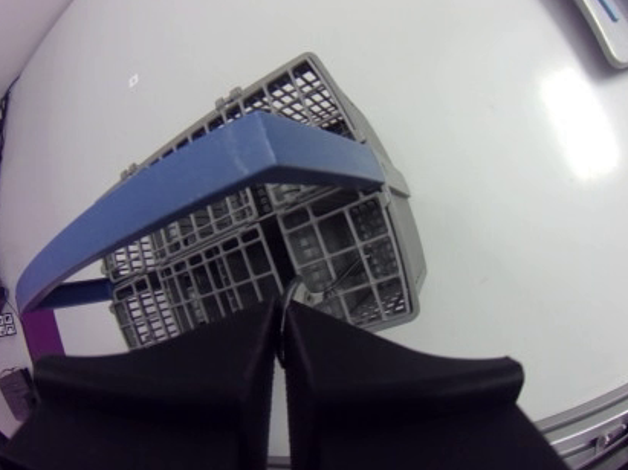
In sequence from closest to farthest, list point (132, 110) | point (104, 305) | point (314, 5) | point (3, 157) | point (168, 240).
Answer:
1. point (168, 240)
2. point (314, 5)
3. point (132, 110)
4. point (104, 305)
5. point (3, 157)

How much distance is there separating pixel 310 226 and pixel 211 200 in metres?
0.09

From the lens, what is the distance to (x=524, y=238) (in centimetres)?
23.6

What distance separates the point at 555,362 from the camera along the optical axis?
225 millimetres

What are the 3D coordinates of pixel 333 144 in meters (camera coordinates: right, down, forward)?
(0.007, -0.032, 0.119)

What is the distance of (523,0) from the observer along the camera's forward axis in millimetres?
213

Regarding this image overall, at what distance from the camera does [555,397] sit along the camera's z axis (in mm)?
224

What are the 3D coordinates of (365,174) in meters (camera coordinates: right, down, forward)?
(0.021, -0.024, 0.138)

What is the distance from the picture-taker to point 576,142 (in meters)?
0.21

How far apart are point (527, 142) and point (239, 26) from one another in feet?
1.01

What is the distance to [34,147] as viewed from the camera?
1.754 ft

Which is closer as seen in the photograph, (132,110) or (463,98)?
(463,98)

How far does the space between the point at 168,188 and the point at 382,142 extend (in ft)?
0.72

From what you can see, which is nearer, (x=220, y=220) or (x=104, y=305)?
(x=220, y=220)

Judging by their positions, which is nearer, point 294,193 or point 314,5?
point 294,193

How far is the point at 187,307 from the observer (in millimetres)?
210

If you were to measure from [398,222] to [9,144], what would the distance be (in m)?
0.96

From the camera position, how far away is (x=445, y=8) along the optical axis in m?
0.24

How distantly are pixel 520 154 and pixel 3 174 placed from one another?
3.477 ft

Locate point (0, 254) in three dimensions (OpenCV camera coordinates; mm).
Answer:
(-847, 68, 660)

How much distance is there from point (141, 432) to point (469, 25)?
1.071ft

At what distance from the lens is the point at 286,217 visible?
180 millimetres

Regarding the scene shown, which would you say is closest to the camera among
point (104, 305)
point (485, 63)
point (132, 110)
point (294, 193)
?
point (294, 193)
